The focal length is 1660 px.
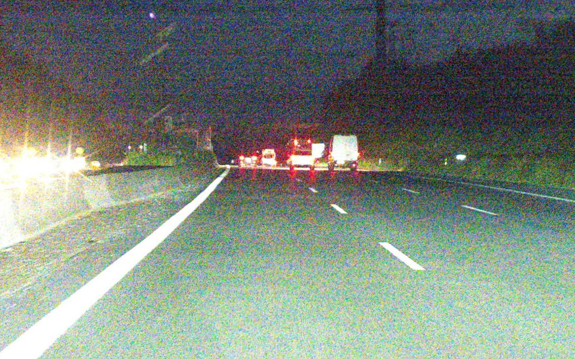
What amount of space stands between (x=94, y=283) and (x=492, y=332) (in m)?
5.73

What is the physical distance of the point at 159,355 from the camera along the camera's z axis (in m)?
11.9

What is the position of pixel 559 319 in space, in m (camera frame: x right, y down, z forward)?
(2.41, 1.24, 14.77)

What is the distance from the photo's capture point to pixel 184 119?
78216mm

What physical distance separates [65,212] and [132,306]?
16.0 m

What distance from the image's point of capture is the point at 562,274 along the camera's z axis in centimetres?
1989

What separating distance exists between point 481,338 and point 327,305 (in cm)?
260

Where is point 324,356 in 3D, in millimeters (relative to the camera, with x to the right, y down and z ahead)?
(261, 1247, 11756)

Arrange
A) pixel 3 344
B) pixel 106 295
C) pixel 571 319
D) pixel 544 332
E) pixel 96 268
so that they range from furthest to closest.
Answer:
pixel 96 268, pixel 106 295, pixel 571 319, pixel 544 332, pixel 3 344

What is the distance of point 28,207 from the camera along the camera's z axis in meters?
26.7

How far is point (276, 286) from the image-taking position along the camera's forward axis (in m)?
17.6

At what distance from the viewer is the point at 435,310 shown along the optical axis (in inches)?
607

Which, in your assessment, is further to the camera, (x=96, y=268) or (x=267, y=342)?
(x=96, y=268)

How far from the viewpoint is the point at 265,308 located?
50.4ft

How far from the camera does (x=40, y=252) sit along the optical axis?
2309 cm

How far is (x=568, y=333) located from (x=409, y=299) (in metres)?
2.91

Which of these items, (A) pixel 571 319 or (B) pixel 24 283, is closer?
(A) pixel 571 319

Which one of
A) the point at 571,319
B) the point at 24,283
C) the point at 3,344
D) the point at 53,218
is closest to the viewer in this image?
the point at 3,344

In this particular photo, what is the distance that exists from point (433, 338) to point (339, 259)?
9011 mm

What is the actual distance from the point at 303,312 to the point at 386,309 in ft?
2.86

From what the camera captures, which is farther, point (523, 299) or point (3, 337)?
point (523, 299)

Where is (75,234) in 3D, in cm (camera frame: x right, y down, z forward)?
(-349, 90, 2742)

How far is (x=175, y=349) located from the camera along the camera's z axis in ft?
39.5
